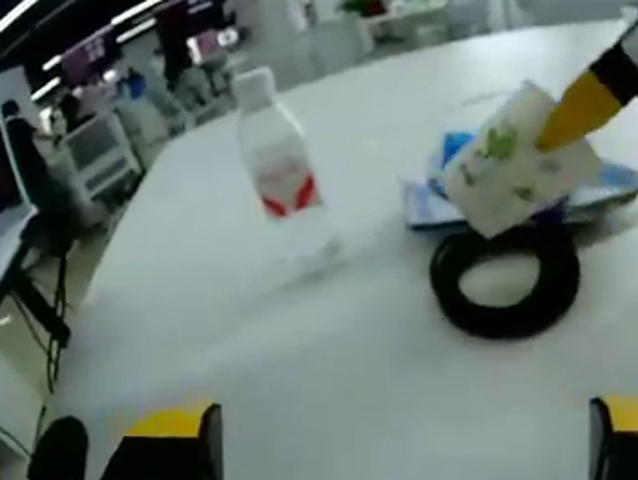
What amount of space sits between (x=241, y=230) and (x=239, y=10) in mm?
2606

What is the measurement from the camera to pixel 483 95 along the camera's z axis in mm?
591

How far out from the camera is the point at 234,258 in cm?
41.8

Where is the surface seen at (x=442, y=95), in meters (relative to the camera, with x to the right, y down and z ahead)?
(0.218, -0.267, 0.650)

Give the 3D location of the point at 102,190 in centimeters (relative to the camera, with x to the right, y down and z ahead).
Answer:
(-169.9, -36.9, 265.4)

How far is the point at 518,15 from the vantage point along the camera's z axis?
240.1 centimetres

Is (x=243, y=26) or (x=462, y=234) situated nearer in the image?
(x=462, y=234)

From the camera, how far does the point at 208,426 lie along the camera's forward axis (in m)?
0.096

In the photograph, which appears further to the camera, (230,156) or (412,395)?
(230,156)

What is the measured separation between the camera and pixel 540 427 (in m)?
0.166

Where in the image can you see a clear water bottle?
(276, 166)

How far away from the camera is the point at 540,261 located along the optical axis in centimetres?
25.4

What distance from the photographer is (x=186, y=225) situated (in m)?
0.536

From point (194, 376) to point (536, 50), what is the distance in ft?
3.303

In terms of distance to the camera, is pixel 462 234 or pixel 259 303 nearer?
pixel 462 234

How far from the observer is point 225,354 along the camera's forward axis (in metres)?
0.302

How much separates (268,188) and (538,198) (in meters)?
0.195

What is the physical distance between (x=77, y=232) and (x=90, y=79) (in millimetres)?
1370

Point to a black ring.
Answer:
[507, 281]
